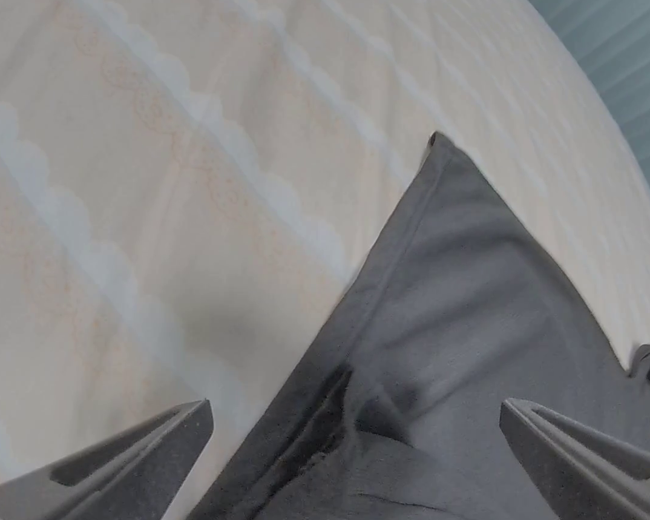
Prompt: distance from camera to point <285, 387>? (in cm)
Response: 11.8

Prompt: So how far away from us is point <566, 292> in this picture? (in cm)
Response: 21.8

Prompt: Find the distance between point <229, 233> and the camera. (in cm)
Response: 12.7

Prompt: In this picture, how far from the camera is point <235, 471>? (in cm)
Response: 10.0

